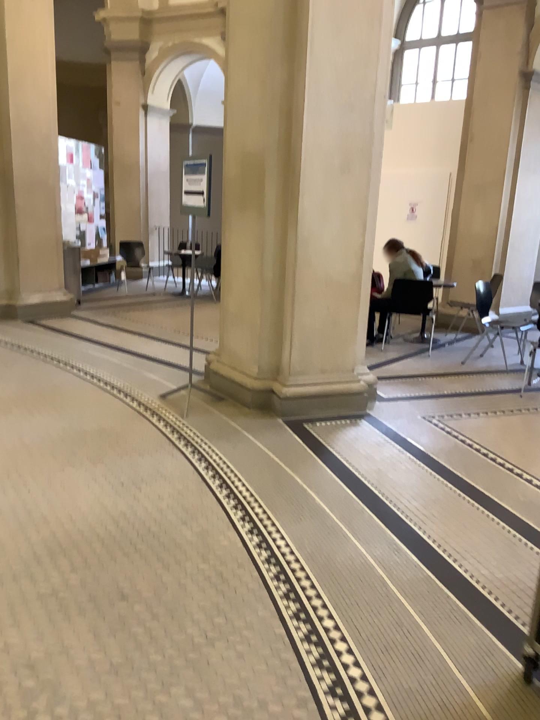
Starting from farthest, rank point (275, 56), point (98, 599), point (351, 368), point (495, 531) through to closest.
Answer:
point (351, 368)
point (275, 56)
point (495, 531)
point (98, 599)

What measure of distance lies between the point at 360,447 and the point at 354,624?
178cm

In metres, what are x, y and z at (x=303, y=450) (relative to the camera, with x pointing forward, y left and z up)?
(3.89, -0.21, -0.60)

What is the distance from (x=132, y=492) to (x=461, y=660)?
1.81 metres

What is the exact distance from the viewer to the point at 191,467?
355 cm

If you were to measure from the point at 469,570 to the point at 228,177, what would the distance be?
326 cm

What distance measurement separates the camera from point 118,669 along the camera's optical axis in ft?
6.51

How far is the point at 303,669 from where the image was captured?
2.01 metres

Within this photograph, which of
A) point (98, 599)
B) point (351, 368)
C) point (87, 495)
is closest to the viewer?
point (98, 599)

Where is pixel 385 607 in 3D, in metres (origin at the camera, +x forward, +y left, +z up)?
(2.35, -0.45, -0.98)

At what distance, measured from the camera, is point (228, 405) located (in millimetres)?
4648

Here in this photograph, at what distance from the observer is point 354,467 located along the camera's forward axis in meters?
3.65

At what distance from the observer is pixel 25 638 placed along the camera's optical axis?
2.10 m

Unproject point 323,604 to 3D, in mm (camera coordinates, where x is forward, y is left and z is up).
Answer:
(2346, -204, -964)

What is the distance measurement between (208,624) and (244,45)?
12.5ft

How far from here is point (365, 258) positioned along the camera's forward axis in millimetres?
4617

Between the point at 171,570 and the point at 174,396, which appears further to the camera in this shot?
the point at 174,396

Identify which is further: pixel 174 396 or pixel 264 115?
pixel 174 396

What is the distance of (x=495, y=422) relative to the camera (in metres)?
4.46

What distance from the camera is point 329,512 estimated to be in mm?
3088

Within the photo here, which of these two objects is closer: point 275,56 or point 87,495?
point 87,495

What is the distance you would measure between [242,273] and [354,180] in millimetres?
1086

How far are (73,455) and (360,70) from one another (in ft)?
10.2
